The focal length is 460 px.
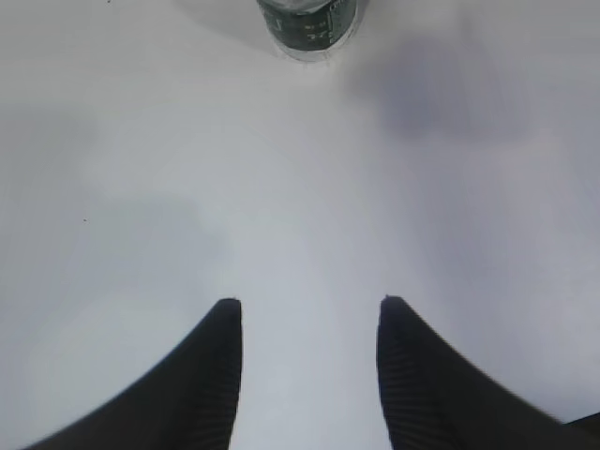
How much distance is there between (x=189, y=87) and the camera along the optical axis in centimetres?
33.4

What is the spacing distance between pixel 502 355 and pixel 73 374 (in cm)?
29.5

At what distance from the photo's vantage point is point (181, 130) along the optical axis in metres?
0.333

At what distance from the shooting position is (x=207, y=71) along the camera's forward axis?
332 millimetres

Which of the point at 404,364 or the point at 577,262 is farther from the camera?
the point at 577,262

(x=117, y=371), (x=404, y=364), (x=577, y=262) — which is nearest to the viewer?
(x=404, y=364)

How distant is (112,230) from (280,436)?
0.186 meters

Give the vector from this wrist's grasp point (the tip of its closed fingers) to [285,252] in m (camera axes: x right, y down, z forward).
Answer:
(-0.013, -0.002, 0.198)

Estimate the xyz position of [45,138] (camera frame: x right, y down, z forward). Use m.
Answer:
(-0.190, -0.053, 0.346)

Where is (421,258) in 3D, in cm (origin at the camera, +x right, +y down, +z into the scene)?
(8.0, 3.2, 30.6)

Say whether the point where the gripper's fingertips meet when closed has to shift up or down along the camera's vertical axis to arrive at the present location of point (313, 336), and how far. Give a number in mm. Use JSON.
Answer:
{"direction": "down", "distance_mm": 54}

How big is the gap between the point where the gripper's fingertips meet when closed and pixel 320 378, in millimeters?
207

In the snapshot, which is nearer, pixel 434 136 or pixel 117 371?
pixel 434 136

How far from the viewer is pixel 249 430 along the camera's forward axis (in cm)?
31.6

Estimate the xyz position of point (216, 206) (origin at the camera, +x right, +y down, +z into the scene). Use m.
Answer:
(-0.060, -0.002, 0.327)

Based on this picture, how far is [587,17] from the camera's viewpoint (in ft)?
0.985

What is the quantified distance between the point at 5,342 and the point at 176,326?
0.133 m

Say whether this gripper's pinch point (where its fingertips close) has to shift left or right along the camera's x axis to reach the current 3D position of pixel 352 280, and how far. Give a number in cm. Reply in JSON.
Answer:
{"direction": "right", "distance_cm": 3.3}

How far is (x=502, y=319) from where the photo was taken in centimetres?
29.8

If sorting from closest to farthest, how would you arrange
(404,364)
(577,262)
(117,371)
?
(404,364) → (577,262) → (117,371)

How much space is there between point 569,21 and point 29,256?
0.408 m

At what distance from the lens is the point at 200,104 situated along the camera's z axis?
33.2 cm

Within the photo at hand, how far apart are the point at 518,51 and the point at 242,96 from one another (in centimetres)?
18.7

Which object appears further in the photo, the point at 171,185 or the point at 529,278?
the point at 171,185

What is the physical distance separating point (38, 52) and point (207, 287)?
21.9 centimetres

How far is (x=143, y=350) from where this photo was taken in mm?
329

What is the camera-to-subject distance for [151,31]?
13.36 inches
